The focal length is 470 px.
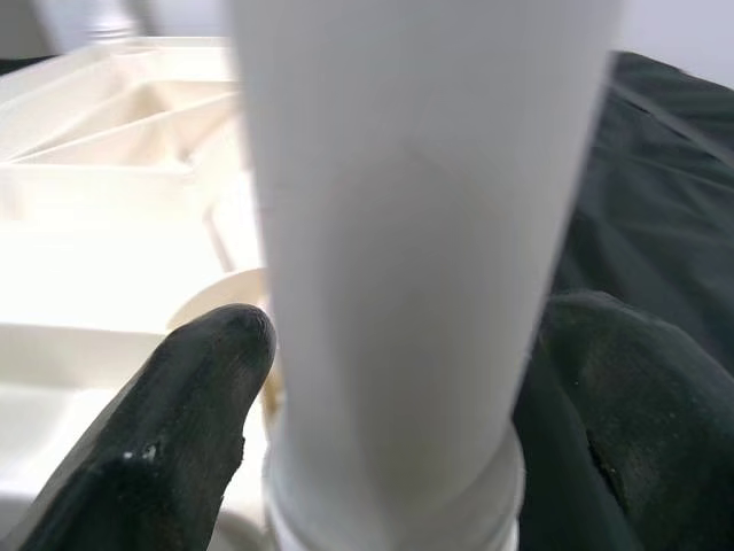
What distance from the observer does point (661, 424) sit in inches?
2.57

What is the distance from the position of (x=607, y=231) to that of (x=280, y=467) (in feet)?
0.807

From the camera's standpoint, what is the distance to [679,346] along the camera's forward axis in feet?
0.228

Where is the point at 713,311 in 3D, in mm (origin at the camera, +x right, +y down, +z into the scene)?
(160, 20, 211)

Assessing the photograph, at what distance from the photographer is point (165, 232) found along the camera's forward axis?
0.262 m

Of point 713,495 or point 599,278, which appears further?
point 599,278

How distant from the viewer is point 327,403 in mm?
75

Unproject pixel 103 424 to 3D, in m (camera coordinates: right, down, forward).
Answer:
(-0.034, 0.020, 0.060)

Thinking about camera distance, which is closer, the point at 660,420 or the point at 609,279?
the point at 660,420

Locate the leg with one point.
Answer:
(403, 253)

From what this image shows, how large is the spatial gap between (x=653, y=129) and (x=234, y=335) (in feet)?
1.485

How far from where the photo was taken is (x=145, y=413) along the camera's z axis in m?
0.060

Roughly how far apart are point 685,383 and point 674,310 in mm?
179

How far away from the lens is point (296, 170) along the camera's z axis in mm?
57

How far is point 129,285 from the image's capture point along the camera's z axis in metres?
0.232

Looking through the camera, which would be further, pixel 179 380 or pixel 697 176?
pixel 697 176

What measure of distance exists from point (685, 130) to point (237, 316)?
463mm

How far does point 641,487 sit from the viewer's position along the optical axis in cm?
6.9
